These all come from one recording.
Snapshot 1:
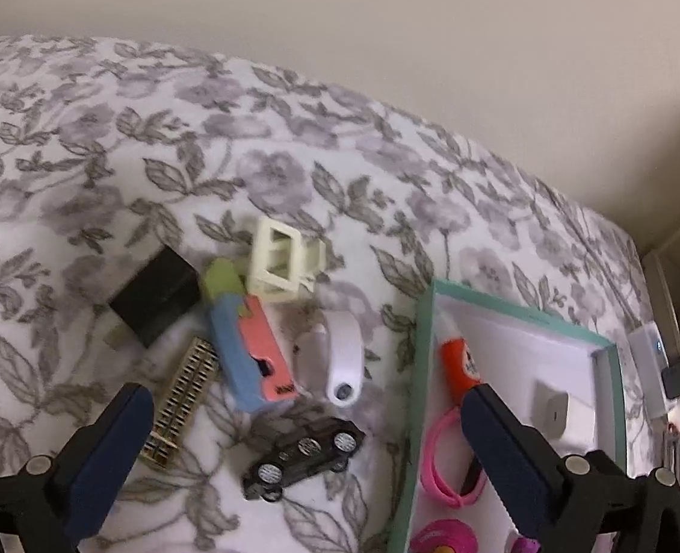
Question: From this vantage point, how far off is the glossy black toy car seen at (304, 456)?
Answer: approximately 17.6 centimetres

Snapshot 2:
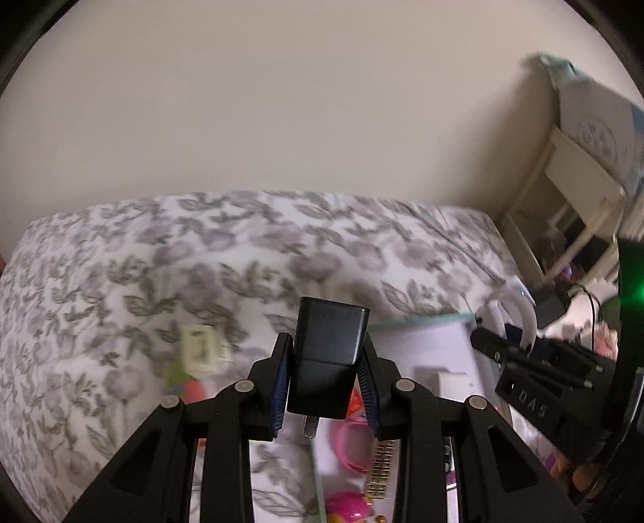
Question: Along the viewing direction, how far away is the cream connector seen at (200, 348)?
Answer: approximately 22.0 centimetres

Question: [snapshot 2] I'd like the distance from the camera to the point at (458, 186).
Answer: approximately 43.3 centimetres

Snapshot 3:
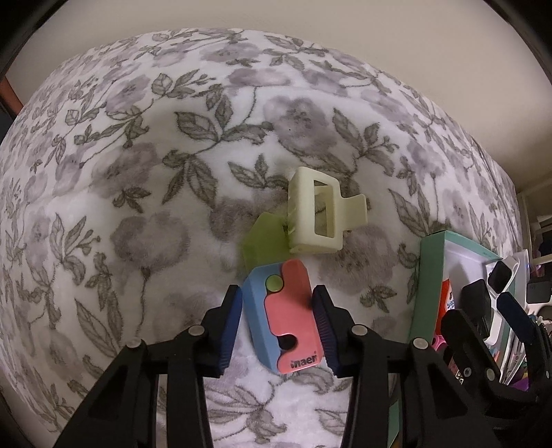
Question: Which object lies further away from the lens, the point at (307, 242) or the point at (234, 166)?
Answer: the point at (234, 166)

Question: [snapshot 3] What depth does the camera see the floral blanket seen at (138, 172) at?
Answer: approximately 14.1 centimetres

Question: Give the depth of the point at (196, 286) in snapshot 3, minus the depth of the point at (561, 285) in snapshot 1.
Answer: -21.9 centimetres

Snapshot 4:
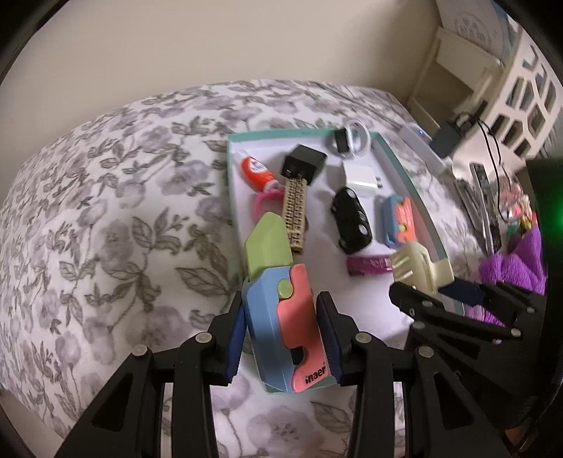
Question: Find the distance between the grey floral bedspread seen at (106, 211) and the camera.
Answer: approximately 22.6 centimetres

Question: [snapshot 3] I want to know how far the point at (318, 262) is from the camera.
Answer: approximately 14.6 centimetres

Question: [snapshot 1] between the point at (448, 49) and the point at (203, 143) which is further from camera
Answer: the point at (448, 49)

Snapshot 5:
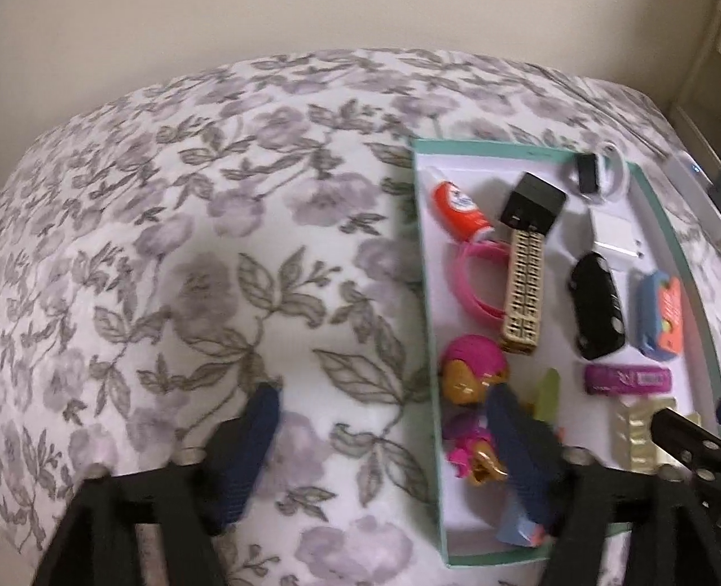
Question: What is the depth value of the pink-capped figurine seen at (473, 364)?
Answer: approximately 16.5 centimetres

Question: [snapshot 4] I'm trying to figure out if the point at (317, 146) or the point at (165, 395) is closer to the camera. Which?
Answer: the point at (165, 395)

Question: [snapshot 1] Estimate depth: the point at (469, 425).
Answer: approximately 10.5 centimetres

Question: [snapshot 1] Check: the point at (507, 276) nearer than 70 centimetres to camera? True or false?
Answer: true

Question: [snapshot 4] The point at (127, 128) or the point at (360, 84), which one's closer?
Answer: the point at (127, 128)

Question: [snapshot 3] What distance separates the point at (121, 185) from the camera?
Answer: approximately 13.7 centimetres

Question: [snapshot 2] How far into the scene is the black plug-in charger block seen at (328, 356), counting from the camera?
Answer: approximately 9.7 centimetres

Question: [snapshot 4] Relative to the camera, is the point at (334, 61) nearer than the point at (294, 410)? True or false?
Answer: false

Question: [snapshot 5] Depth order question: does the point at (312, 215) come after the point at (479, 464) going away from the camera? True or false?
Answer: true

